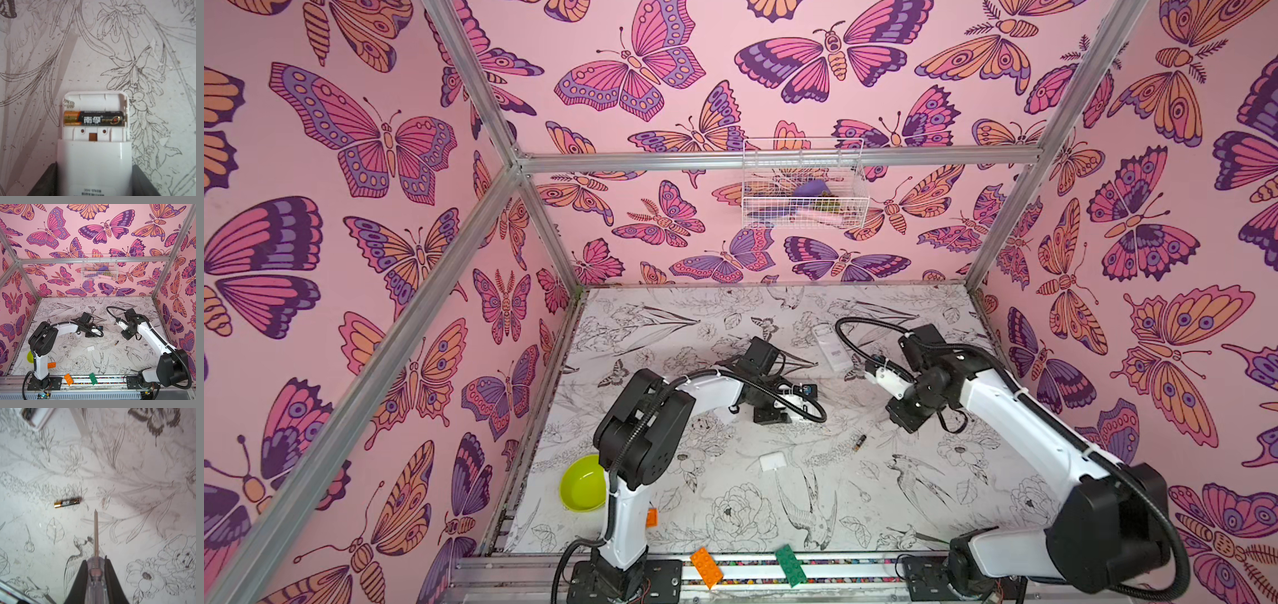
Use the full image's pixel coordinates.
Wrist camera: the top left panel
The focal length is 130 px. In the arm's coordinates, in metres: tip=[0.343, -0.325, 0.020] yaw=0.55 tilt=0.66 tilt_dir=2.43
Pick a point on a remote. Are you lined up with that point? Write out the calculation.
Remote: pixel (94, 165)
Spot straight below the gripper: (92, 173)
Offset right in the picture ≈ 0.004 m
Offset up in the picture ≈ 0.008 m
Picture right, in the arm's axes = (cos(yaw), sin(yaw)) = (cos(0.55), sin(0.55)) = (0.853, 0.523)
Picture up, in the arm's axes = (-sin(yaw), cos(yaw)) = (-0.523, 0.853)
Move = offset right × picture right + offset up × picture up = 0.004 × (0.853, 0.523) + 0.008 × (-0.523, 0.853) = (-0.001, 0.009) m
Target = tip + move = (0.343, -0.325) + (-0.001, 0.009) = (0.342, -0.316) m
Distance to move = √((-0.001)² + 0.009²) = 0.009 m
Lined up (within 0.02 m)? 0.009 < 0.02, so yes
